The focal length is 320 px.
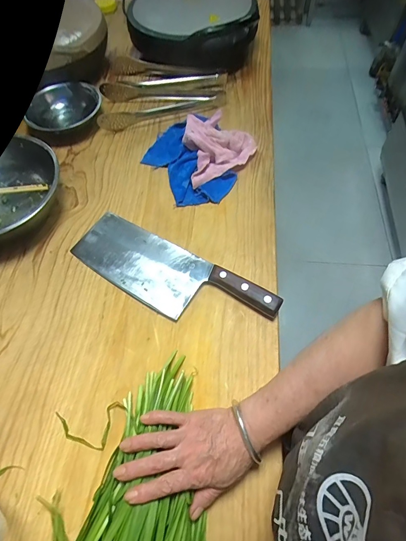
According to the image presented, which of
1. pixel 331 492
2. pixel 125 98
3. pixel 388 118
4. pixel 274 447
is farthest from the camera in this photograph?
pixel 388 118

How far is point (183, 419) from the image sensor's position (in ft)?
1.23

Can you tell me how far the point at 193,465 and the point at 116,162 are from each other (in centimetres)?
55.5

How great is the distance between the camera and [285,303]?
5.692ft

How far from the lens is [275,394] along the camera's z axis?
34.8 cm

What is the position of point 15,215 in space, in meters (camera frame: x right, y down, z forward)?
(-0.349, -0.102, 0.604)

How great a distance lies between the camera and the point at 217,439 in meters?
0.35

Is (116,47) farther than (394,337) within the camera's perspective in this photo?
Yes

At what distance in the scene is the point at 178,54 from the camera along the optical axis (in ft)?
2.33

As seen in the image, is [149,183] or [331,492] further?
[149,183]

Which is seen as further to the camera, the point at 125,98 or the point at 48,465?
the point at 125,98

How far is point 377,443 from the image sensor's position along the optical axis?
19.9 centimetres

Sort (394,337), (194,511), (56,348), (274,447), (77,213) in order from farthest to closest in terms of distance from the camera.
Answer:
(77,213)
(56,348)
(274,447)
(194,511)
(394,337)

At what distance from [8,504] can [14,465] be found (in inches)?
1.53

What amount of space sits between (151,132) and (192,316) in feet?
1.42

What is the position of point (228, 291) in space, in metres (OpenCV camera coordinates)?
(0.039, 0.031, 0.490)

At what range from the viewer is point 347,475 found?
8.33 inches

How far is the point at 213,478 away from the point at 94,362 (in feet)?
0.72

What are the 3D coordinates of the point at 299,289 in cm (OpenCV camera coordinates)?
(49.4, 10.0, 167.1)

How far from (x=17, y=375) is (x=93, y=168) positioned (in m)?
0.41

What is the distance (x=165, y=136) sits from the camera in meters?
0.68

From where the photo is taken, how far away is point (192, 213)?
581 mm

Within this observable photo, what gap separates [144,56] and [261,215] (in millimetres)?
541
